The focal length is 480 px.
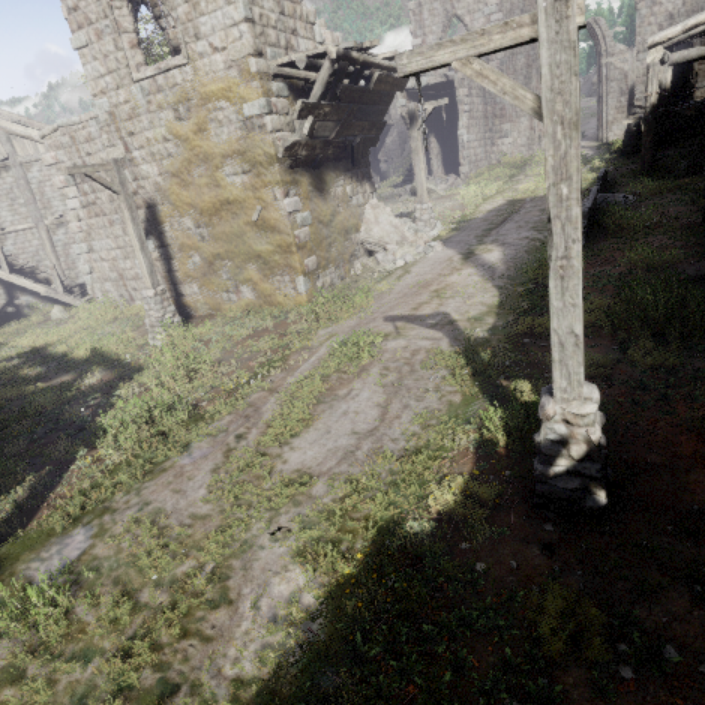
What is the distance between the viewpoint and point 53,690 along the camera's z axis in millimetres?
4341

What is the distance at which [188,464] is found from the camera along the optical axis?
24.2ft

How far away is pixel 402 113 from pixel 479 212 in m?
12.0

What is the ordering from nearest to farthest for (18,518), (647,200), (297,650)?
(297,650), (18,518), (647,200)

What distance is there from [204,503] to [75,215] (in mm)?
16507

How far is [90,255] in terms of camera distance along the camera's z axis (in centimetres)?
1924

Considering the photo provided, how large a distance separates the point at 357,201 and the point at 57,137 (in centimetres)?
1115

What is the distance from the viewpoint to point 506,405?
23.9ft

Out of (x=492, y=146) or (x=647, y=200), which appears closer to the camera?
(x=647, y=200)

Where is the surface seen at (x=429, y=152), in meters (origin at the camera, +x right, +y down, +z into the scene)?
(5.26, -13.60, 32.20)

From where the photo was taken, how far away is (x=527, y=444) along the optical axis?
244 inches

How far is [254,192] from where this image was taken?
1321 centimetres

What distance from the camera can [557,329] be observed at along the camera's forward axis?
15.2 feet

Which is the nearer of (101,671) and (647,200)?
(101,671)

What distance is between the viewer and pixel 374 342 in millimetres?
9920

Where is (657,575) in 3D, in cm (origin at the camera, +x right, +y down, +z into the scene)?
(276, 201, 430)

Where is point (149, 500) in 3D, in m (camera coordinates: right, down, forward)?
(-2.80, 2.03, 6.73)

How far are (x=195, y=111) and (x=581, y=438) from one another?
12828mm

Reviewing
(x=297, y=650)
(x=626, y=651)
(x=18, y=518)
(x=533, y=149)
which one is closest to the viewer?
(x=626, y=651)

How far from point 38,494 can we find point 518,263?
12.0 metres

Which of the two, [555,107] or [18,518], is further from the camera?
[18,518]

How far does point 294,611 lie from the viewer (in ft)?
14.9

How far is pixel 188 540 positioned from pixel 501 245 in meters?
12.7
